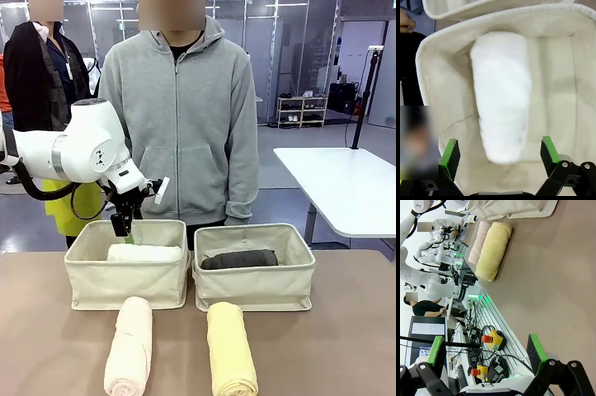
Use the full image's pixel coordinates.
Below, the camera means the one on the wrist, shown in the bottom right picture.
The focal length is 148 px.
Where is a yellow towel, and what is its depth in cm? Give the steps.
Pixel: (494, 250)
Edges: (482, 247), (504, 254)
Apparent size = sqrt((504 - 482)^2 + (254 - 247)^2) = 23 px
Physical size: about 8.1 cm
Distance = focal length * physical size / apparent size = 148 * 8.1 / 23 = 52.1 cm
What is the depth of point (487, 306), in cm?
94.2
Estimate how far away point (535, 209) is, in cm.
30.6
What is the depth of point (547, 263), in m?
0.312
